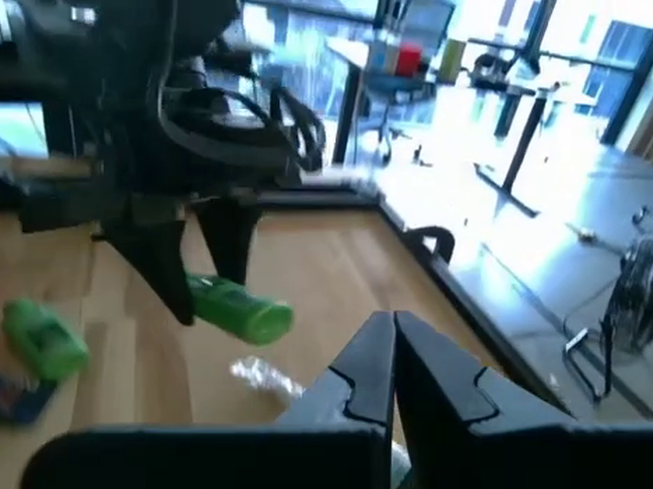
### The green bottle near (249, 316) width? In mm, please. Roughly is fine.
27 mm

### Depth of the green bottle near (249, 316) from the viewer? In mm, please. Roughly is fine.
268 mm

### Longest side of the green bottle near (249, 316) — how long? In mm, please. Roughly is fine.
69 mm

